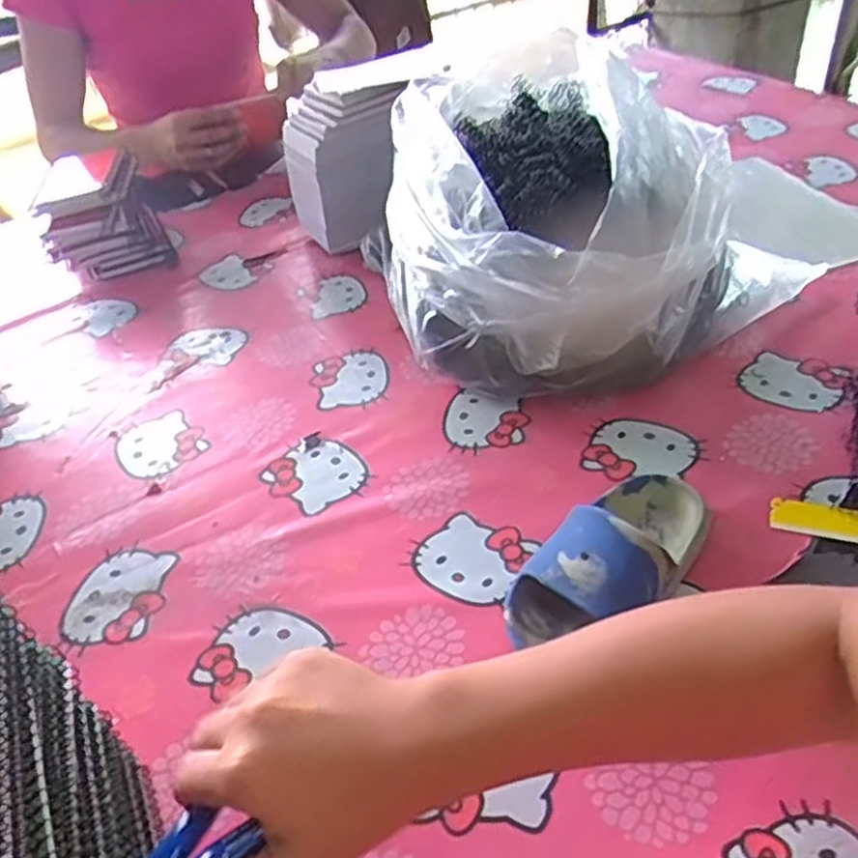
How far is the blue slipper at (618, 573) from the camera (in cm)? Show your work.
Edges: (507, 591), (710, 517)
Physical size parallel to the image plane ≈ 13.9 cm
Size in the image = √((710 − 507)² + (591 − 517)²) = 216 px
Focal length ≈ 760 px
Depth = focal length × physical size ÷ size in the image = 760 × 13.9 ÷ 216 = 48.9 cm
